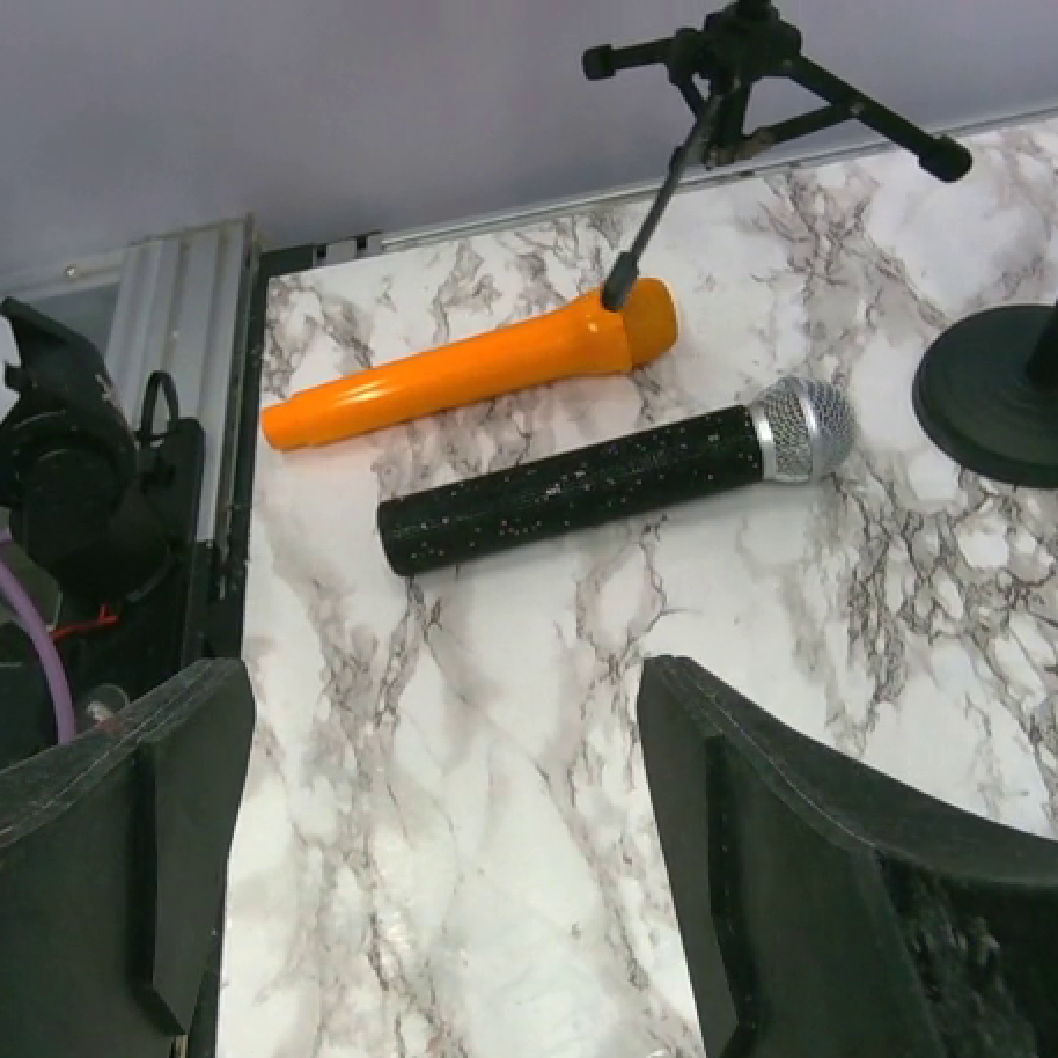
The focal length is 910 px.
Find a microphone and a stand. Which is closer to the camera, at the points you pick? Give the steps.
Microphone: pixel (795, 434), depth: about 41.8 cm
Stand: pixel (744, 45), depth: about 36.2 cm
Comparison: 36.2 < 41.8
Answer: stand
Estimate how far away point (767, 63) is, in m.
0.366
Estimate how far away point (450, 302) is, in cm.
56.9
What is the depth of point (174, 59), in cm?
55.7
